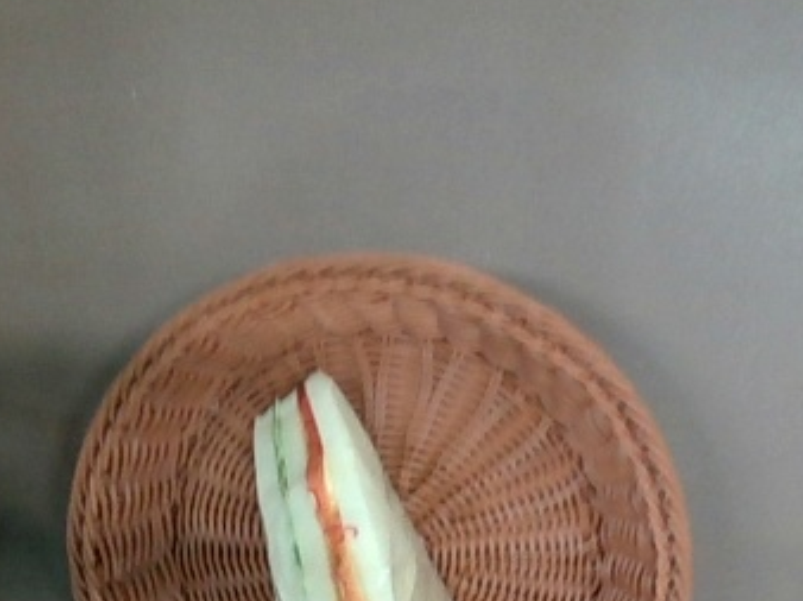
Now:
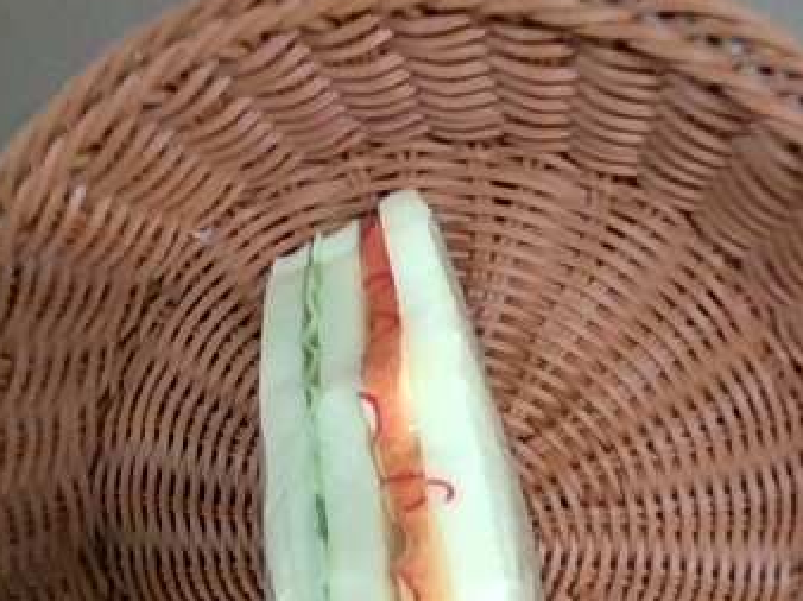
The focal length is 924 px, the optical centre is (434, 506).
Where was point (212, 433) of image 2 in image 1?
[237, 516]
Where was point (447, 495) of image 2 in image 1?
[354, 533]
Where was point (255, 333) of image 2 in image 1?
[251, 458]
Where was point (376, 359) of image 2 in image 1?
[313, 469]
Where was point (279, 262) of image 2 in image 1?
[258, 420]
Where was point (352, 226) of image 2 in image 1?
[293, 394]
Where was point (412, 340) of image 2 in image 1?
[329, 457]
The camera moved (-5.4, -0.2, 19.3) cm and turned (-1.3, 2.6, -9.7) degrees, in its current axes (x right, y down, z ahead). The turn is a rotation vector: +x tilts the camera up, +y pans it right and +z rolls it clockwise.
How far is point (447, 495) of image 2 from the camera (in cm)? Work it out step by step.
In image 1: (354, 533)
Lens distortion: small
Corrected for the turn = (354, 533) rotated by (1.3, -2.6, 9.7) degrees = (310, 495)
Shift in x = 310 - 447 = -137 px
Pixels from centre = 310 - 434 = -124 px
Depth = (focal length * move right - pixels from centre * move ahead) / shift = (924 * (-5.4) - (-124) * 19.3) / (-137) = (-4989.6 - (-2393.2)) / (-137) = -2596.4 / (-137) = 19.0 cm
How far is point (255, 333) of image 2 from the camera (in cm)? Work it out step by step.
In image 1: (251, 458)
Lens distortion: small
Corrected for the turn = (251, 458) rotated by (1.3, -2.6, 9.7) degrees = (219, 402)
Shift in y = 402 - 333 = 69 px
Pixels from centre = 402 - 506 = -104 px
Depth = (focal length * move down - pixels from centre * move ahead) / shift = (924 * (-0.2) - (-104) * 19.3) / 69 = (-184.8 - (-2007.2)) / 69 = 1822.4 / 69 = 26.4 cm
